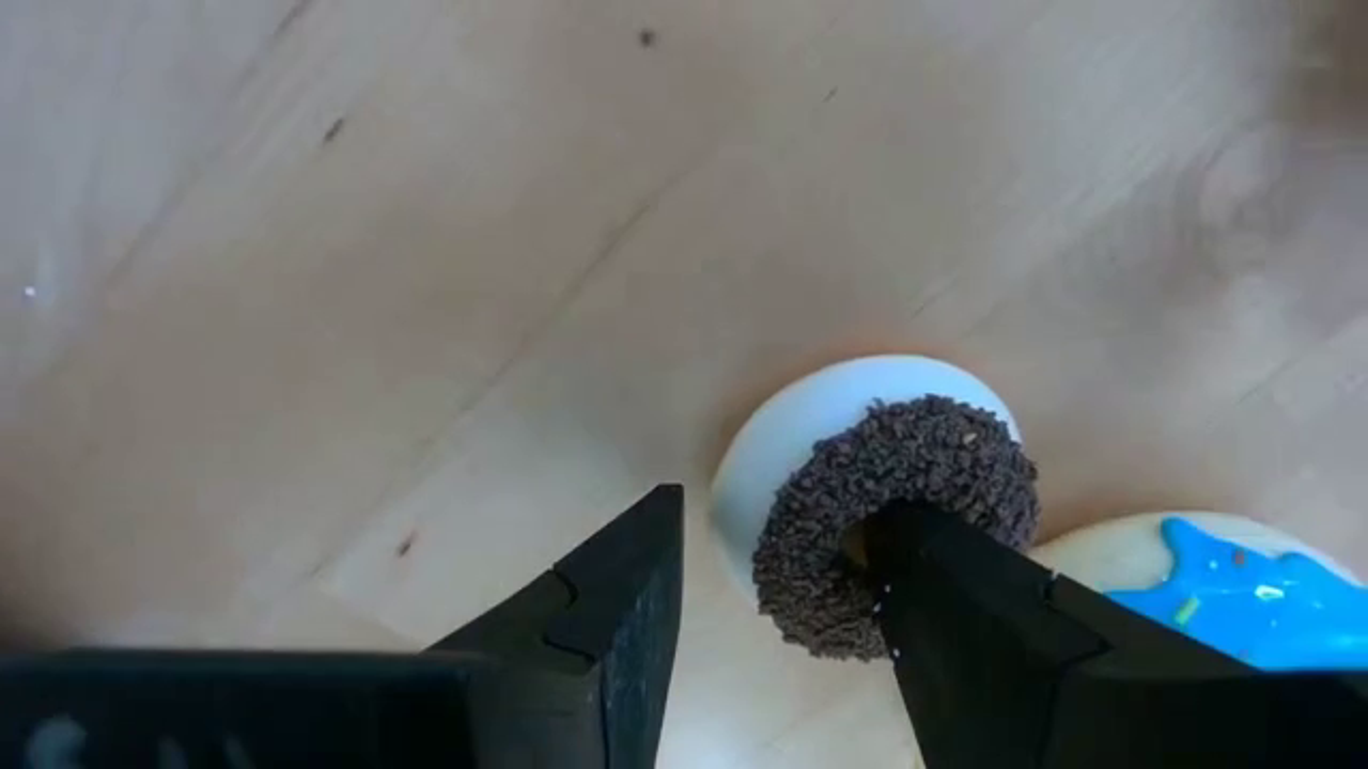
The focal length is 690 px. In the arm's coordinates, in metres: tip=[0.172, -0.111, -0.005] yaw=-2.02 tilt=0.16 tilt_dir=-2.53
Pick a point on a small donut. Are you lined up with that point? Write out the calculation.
Small donut: pixel (873, 460)
Where the gripper would land: (753, 513)
Gap right in the picture ≈ 0.013 m
Gap up in the picture ≈ 0.016 m
Picture right, in the arm's axes = (cos(yaw), sin(yaw)) = (cos(-2.02), sin(-2.02)) = (-0.434, -0.901)
Picture up, in the arm's axes = (-sin(yaw), cos(yaw)) = (0.901, -0.434)
Move = gap right × picture right + gap up × picture up = 0.013 × (-0.434, -0.901) + 0.016 × (0.901, -0.434) = (0.009, -0.019) m
Target = tip + move = (0.172, -0.111) + (0.009, -0.019) = (0.181, -0.130) m
Length of the move = √(0.009² + (-0.019)²) = 0.021 m
Lined up (within 0.02 m)? 0.021 ≥ 0.02, so no
